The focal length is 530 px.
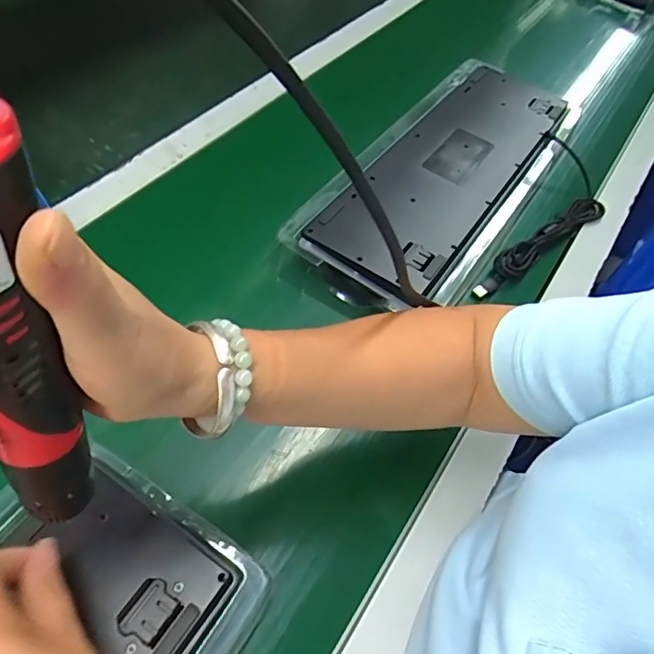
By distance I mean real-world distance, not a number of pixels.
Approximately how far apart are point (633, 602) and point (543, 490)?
0.213 feet

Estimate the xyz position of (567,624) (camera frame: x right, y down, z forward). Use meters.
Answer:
(0.106, 0.132, 0.233)

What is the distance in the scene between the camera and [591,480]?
0.254 meters

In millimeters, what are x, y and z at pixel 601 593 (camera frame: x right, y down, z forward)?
(120, 116, 230)

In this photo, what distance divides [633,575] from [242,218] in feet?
1.533

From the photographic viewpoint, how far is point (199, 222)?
56.7 cm

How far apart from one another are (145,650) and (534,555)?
22.0 centimetres

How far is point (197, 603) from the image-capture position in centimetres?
31.5

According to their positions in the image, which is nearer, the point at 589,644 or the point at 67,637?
the point at 589,644

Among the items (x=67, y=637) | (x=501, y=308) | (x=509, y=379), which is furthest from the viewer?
(x=501, y=308)

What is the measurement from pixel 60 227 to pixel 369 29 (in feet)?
3.268

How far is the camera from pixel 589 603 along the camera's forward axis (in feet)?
0.759

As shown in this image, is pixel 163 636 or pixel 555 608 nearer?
pixel 555 608

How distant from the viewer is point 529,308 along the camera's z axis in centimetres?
32.1

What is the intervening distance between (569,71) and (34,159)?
120.7cm

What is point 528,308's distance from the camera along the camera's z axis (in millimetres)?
321

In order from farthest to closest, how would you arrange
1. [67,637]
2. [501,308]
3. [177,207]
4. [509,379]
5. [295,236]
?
[177,207] > [295,236] > [501,308] > [509,379] > [67,637]

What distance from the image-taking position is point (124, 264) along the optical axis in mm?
587

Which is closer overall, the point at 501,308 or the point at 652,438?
the point at 652,438

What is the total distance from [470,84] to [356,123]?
1.737 feet

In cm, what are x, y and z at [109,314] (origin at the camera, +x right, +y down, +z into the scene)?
(-6.8, -0.4, 16.6)

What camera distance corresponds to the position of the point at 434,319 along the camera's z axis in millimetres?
334

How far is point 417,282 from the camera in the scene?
483 millimetres
